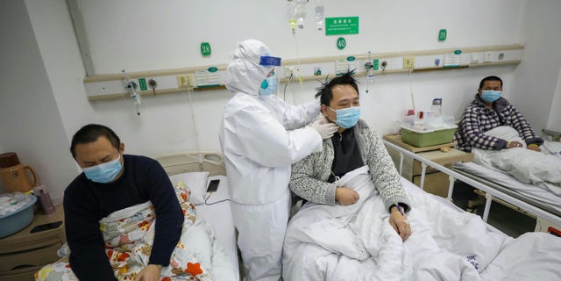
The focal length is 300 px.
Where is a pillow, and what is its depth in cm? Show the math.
Location: (193, 184)
Edges: (177, 174), (204, 193)
Apparent span = √((204 − 177)² + (193 − 174)²) = 33 px
Actual span ≈ 21.4 cm
Depth = focal length × actual span / apparent span = 300 × 21.4 / 33 = 194.5 cm
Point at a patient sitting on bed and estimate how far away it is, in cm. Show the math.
Location: (349, 156)
Edges: (321, 86), (403, 239)
Apparent span = √((403 − 321)² + (239 − 86)²) = 174 px
Actual span ≈ 88.7 cm
Depth = focal length × actual span / apparent span = 300 × 88.7 / 174 = 152.9 cm
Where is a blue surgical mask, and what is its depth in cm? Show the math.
Location: (103, 171)
Edges: (86, 176), (121, 166)
Apparent span = √((121 − 86)² + (176 − 166)²) = 36 px
Actual span ≈ 14.8 cm
Depth = focal length × actual span / apparent span = 300 × 14.8 / 36 = 123.3 cm
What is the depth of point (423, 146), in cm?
202.6
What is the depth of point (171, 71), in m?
1.92
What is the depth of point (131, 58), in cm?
190.3
